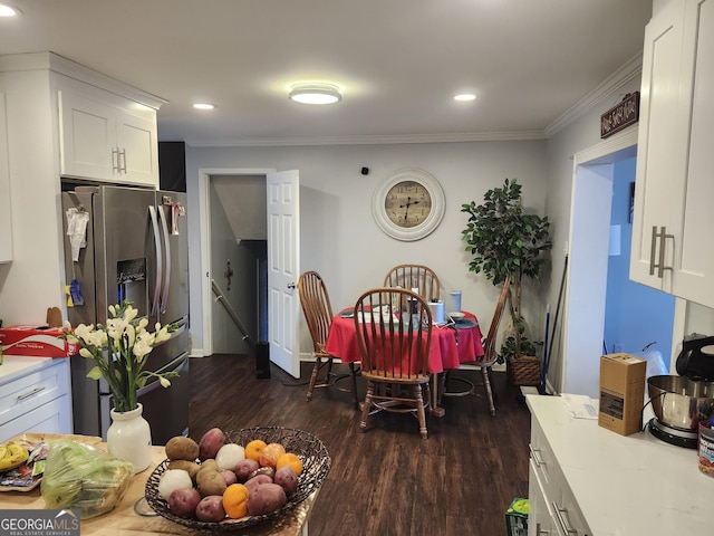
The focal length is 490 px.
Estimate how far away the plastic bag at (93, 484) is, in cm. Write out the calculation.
Edges: (44, 467), (125, 493)
Real size ≈ 20.3 cm
Size in the image = √((125 - 44)² + (493 - 467)²) = 85 px
Depth = focal length · real size / size in the image = 490 · 20.3 / 85 = 117.0 cm
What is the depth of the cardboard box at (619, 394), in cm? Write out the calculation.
Edges: (623, 352), (620, 434)
Real size ≈ 27.1 cm
Size in the image = √((623 - 620)² + (434 - 352)²) = 82 px
Depth = focal length · real size / size in the image = 490 · 27.1 / 82 = 161.9 cm
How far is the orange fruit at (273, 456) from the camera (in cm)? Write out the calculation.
Edges: (260, 453), (285, 453)
Real size ≈ 6.4 cm
Size in the image = 285 - 260 = 25 px
Depth = focal length · real size / size in the image = 490 · 6.4 / 25 = 125.4 cm
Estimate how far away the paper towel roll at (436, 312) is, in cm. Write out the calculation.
Edges: (436, 301), (436, 324)
Real size ≈ 17.5 cm
Size in the image = 324 - 301 = 23 px
Depth = focal length · real size / size in the image = 490 · 17.5 / 23 = 372.8 cm
